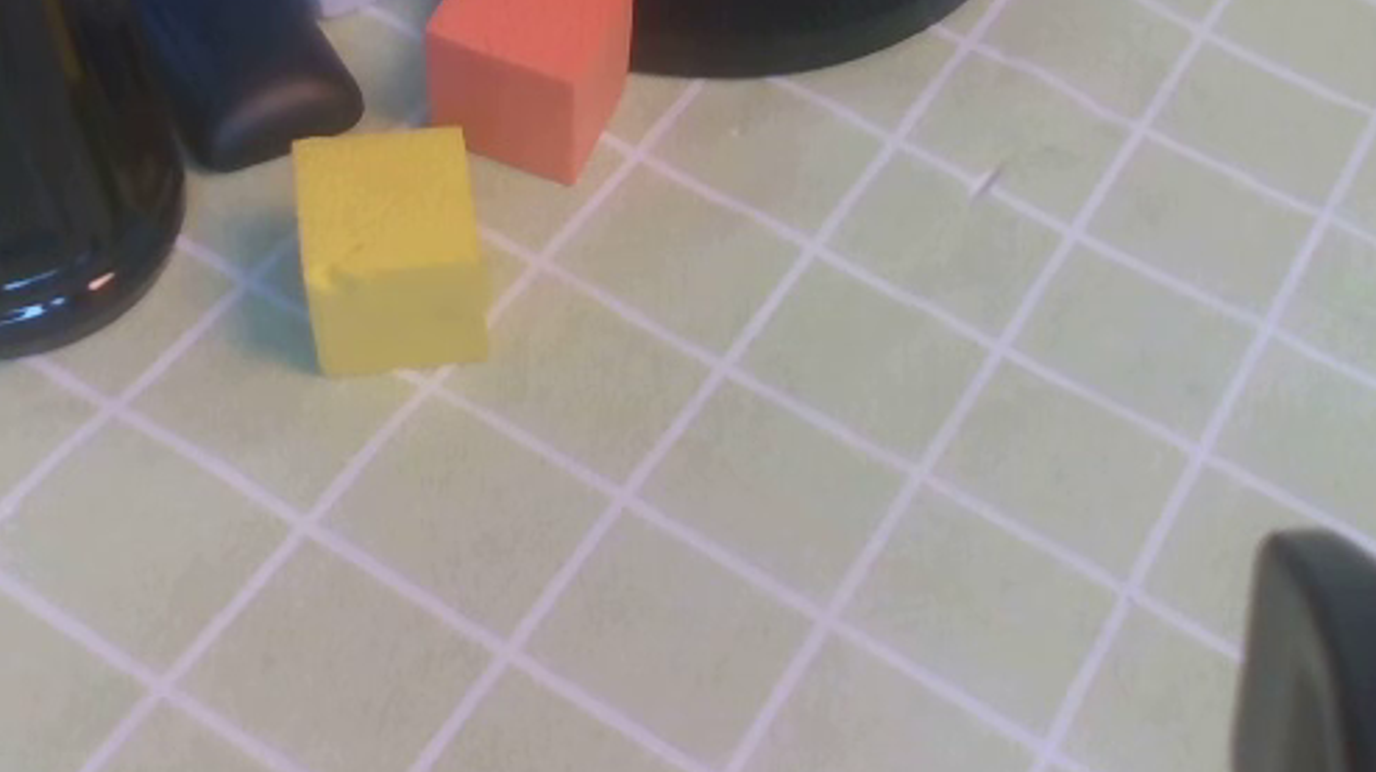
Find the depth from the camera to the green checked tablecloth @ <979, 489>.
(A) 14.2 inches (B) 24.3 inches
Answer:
A
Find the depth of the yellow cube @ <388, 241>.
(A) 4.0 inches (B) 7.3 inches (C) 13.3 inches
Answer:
C
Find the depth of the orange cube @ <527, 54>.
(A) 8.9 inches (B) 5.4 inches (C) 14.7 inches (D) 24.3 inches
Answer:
C
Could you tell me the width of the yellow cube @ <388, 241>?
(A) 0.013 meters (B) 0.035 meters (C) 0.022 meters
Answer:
B
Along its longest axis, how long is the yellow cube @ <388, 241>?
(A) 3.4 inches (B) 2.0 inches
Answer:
B
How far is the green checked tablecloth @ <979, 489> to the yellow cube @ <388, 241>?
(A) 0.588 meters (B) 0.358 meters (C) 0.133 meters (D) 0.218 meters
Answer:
C
